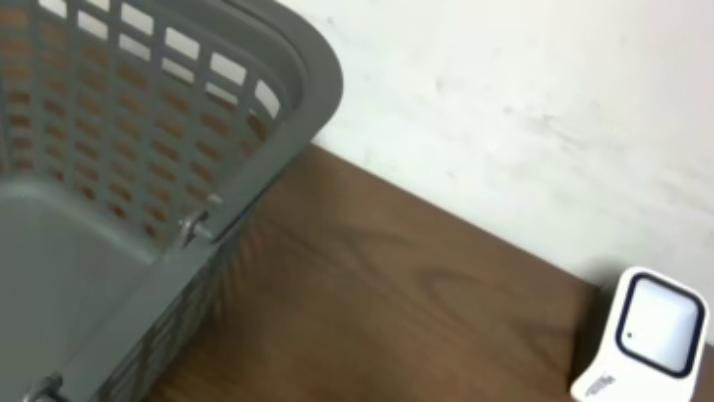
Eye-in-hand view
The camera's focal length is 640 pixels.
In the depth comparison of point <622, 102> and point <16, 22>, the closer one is point <16, 22>.
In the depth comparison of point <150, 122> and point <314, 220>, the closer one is point <150, 122>.
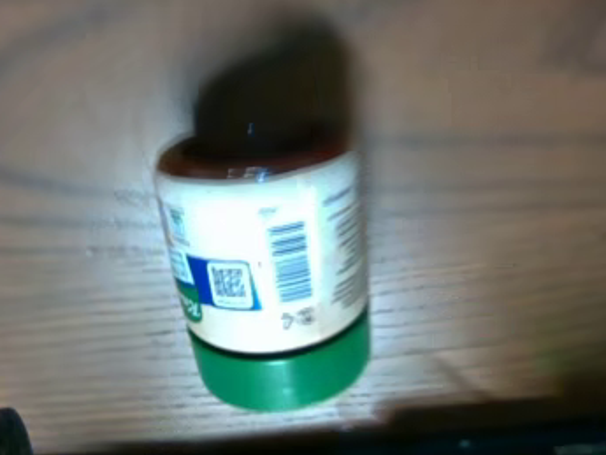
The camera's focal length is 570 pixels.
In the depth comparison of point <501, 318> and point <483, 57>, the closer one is point <483, 57>.
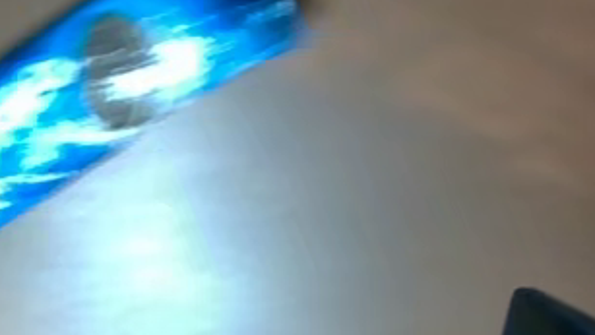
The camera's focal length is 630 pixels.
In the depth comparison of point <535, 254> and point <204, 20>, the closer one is point <204, 20>.
